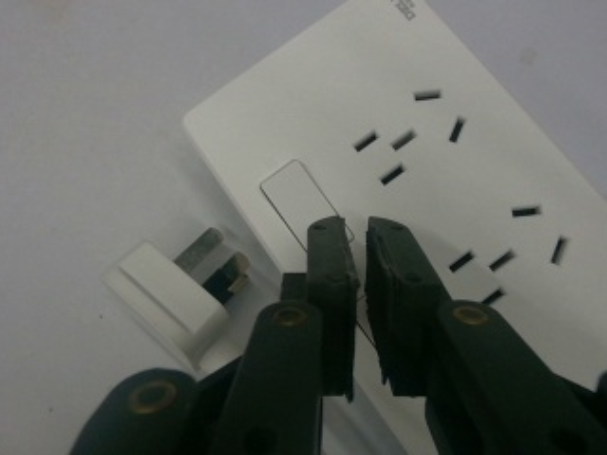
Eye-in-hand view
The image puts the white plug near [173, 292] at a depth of 0.114 m.
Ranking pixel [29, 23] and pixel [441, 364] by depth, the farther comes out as pixel [29, 23].
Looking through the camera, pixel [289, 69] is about 0.129 m away.
